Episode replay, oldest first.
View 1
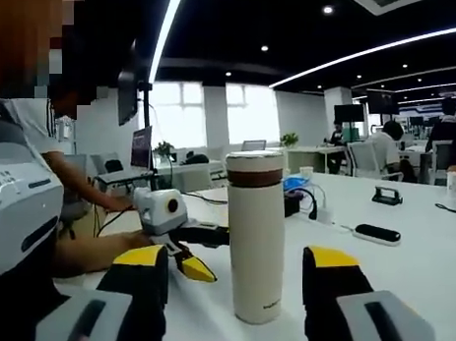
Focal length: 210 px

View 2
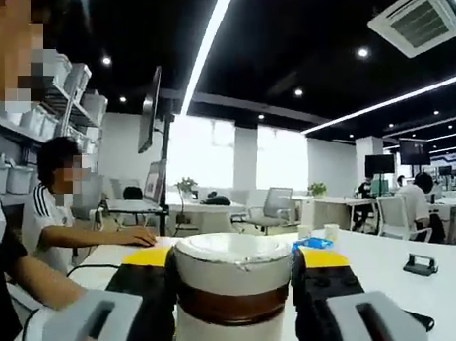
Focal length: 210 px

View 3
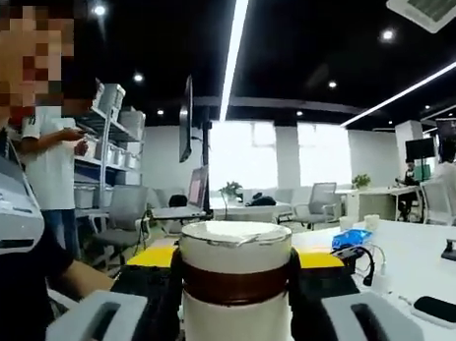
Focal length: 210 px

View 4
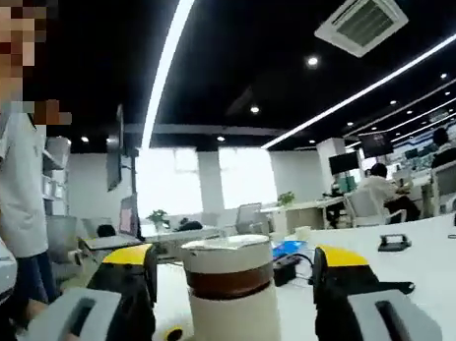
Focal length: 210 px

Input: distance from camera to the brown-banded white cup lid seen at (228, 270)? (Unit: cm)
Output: roughly 10.6 centimetres
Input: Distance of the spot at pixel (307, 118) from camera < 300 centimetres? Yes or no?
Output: no
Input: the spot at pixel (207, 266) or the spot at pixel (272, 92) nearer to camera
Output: the spot at pixel (207, 266)
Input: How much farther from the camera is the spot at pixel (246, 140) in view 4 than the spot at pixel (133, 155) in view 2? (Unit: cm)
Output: 127.7 centimetres
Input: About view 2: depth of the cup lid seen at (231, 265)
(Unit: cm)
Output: roughly 8.1 centimetres
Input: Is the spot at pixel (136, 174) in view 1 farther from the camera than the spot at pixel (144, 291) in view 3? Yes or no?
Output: yes
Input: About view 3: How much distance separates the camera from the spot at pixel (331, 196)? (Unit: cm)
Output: roughly 273.2 centimetres
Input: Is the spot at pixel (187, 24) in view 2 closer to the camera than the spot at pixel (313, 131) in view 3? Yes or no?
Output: yes
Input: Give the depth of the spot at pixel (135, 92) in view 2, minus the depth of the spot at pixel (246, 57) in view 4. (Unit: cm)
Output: 120.1 centimetres
